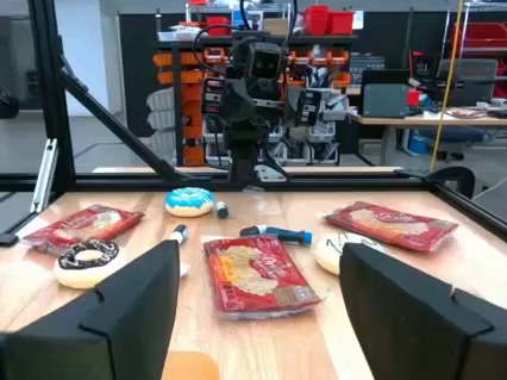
With the origin at the sprinkled donut at pixel (88,263) and x increasing to the right in the image, is the pale donut at pixel (331,244)'s x coordinate negative or positive?
Options: positive | negative

positive

Suppose the robot wants the pale donut at pixel (331,244) to leave its view as fast as possible. Should it rotate the camera left or right?
Options: left | right

left

If the next step is grabbing the sprinkled donut at pixel (88,263), which way, right or left in the camera image, should the gripper head?
Options: right | left

left

